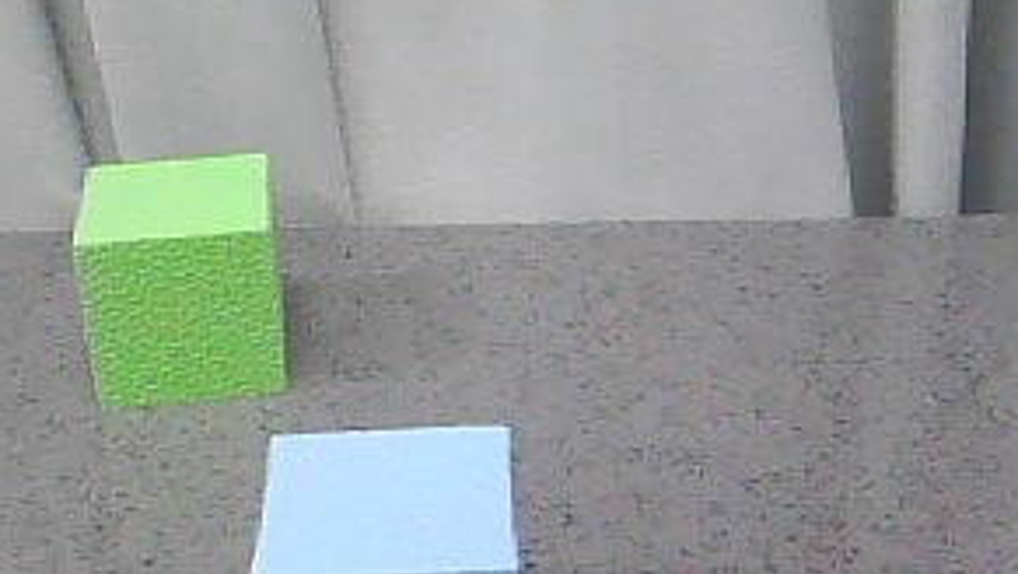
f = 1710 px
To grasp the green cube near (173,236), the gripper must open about 6.0 cm.
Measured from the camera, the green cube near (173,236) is 53.4 cm away.
